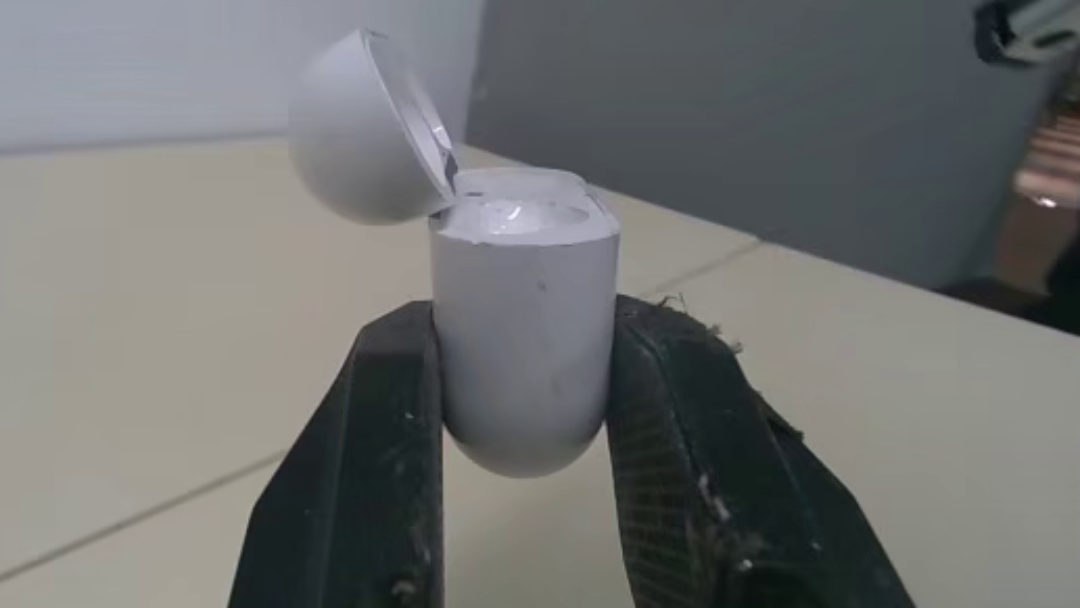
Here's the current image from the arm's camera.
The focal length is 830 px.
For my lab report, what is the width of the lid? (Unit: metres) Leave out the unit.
0.017

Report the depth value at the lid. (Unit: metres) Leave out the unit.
0.088

